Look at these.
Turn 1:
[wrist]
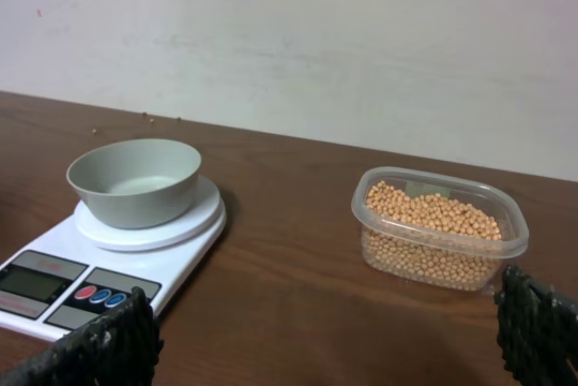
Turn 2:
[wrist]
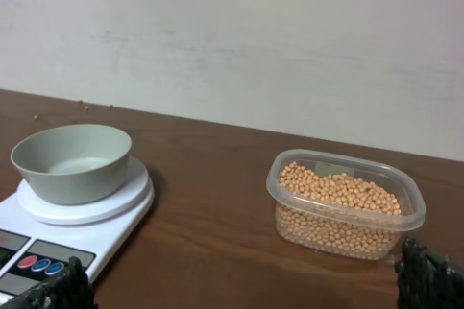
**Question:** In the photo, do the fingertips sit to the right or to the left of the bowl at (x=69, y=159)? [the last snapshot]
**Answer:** Right

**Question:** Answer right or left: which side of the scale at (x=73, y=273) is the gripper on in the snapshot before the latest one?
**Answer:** Right

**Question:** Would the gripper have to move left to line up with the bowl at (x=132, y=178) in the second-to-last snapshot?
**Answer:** Yes

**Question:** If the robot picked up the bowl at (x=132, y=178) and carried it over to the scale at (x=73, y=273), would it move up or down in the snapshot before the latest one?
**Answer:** Down

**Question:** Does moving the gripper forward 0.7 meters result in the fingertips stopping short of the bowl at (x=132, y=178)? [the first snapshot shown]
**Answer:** No

